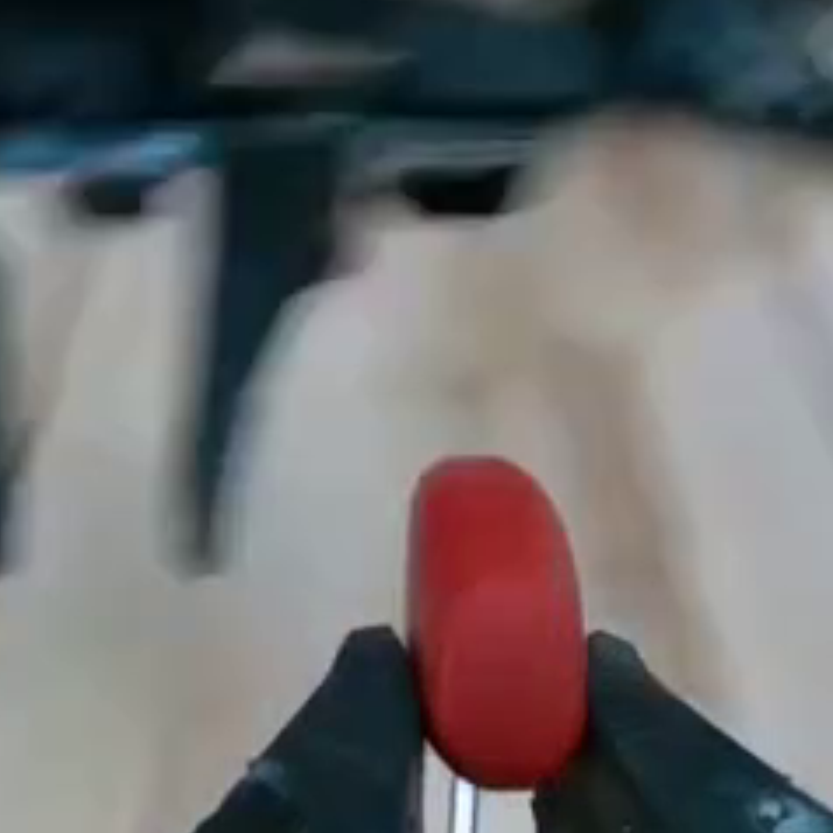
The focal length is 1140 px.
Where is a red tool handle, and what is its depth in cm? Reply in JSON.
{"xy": [498, 652], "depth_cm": 8.8}
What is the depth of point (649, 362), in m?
0.381
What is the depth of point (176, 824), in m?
0.227
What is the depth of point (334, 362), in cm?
34.7
